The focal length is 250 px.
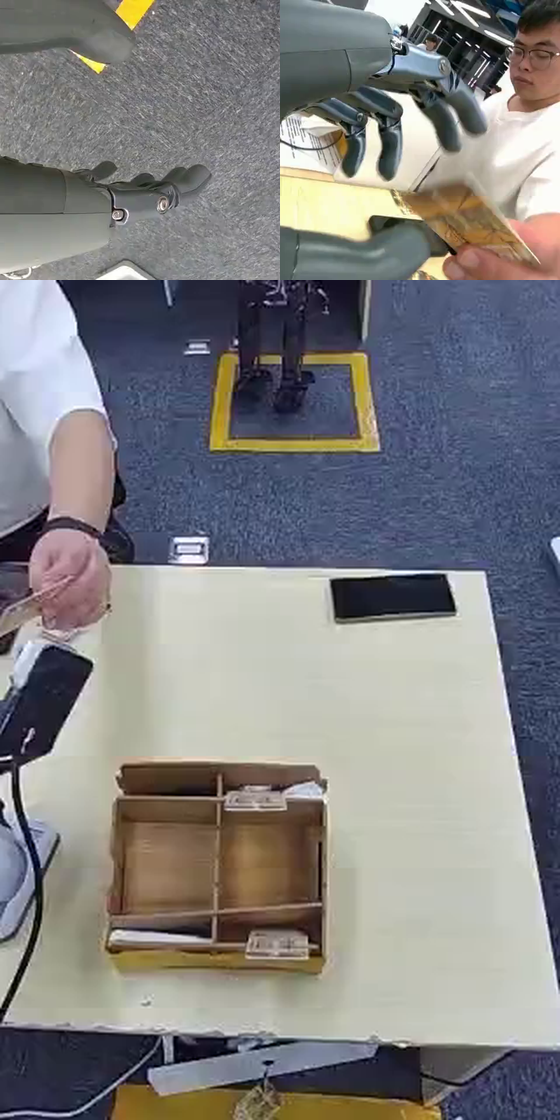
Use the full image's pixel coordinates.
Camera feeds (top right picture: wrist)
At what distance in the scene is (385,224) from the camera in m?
0.448

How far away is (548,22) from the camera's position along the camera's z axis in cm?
46.3

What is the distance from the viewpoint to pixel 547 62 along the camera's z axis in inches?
19.67

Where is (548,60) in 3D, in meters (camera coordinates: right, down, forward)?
(0.256, -0.158, 0.497)

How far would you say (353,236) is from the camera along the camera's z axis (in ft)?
1.305

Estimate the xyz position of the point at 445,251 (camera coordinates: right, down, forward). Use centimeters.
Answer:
(5.0, 21.7, 49.1)

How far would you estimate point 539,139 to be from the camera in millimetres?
549

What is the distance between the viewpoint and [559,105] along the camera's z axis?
56.9 centimetres

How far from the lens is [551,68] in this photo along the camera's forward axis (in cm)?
50.5

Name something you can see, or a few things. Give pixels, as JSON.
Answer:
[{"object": "card", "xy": [464, 221]}]

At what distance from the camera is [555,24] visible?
461 mm
